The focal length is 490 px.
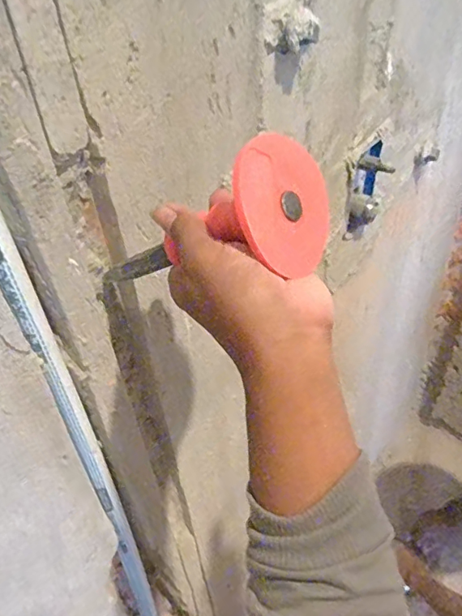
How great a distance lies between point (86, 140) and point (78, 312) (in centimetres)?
12.5

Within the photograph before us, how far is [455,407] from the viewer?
56.21 inches

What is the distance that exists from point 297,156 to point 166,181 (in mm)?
145

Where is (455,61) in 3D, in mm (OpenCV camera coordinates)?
(352, -387, 773)

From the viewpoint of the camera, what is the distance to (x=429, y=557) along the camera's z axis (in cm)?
127.4

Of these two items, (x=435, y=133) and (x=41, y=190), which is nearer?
(x=41, y=190)

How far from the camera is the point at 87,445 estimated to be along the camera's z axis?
0.451 meters

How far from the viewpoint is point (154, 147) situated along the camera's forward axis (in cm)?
37.0

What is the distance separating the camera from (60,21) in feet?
0.926

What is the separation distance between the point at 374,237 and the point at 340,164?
200 millimetres

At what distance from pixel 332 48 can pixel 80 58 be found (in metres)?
0.298

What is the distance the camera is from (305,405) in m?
0.247

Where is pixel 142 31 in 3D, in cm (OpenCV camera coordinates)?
(-5.9, -18.3, 32.5)

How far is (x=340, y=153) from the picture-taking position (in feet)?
1.963

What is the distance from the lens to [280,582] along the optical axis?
243 mm

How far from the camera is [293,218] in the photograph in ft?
0.877

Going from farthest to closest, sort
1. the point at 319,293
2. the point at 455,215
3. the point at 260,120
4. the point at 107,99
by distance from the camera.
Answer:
1. the point at 455,215
2. the point at 260,120
3. the point at 107,99
4. the point at 319,293

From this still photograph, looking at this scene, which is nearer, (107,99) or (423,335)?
(107,99)

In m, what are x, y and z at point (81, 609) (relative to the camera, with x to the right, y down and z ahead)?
(-0.162, 0.326, 0.534)

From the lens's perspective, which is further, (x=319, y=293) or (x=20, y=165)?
(x=20, y=165)

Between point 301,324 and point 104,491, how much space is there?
345 millimetres

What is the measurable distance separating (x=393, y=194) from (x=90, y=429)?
22.56 inches

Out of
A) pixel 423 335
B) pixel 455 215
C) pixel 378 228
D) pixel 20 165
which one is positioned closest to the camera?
pixel 20 165
